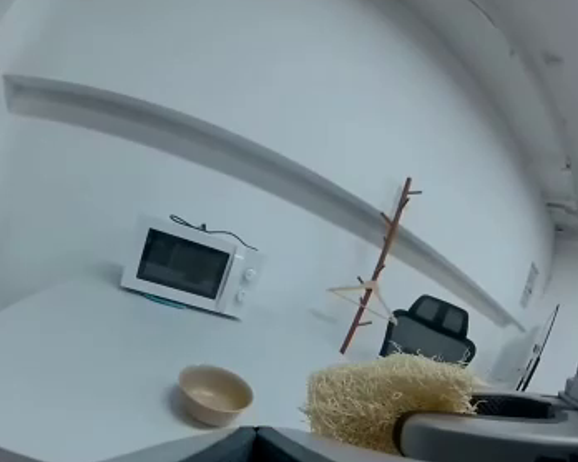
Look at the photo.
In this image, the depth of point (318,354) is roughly 786 millimeters.
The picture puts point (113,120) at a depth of 1052 millimeters.
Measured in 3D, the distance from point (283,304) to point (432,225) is 1147 millimeters.
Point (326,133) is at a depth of 1322 millimeters.
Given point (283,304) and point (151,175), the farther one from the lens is point (283,304).
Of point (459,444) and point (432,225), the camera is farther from point (432,225).
